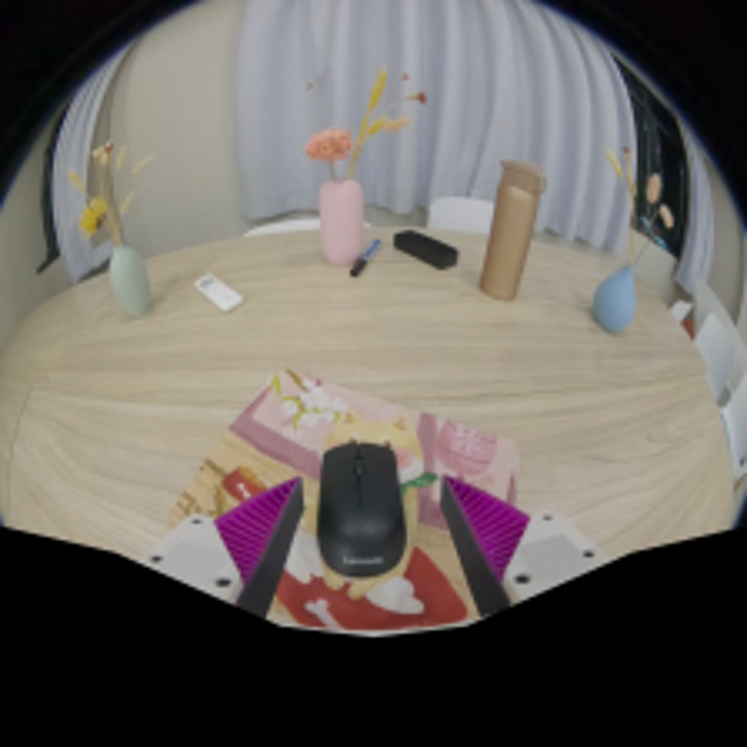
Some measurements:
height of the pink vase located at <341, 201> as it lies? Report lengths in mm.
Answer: 139 millimetres
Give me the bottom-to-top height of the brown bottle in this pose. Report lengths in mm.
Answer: 208 millimetres
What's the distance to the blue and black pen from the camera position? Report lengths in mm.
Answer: 468 millimetres
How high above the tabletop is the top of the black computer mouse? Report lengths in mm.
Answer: 45 millimetres
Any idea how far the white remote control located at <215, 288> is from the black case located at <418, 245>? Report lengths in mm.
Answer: 359 millimetres
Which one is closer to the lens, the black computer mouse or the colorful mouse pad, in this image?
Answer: the black computer mouse
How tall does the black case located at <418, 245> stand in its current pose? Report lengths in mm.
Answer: 31 millimetres
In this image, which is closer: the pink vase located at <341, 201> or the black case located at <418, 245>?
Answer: the pink vase
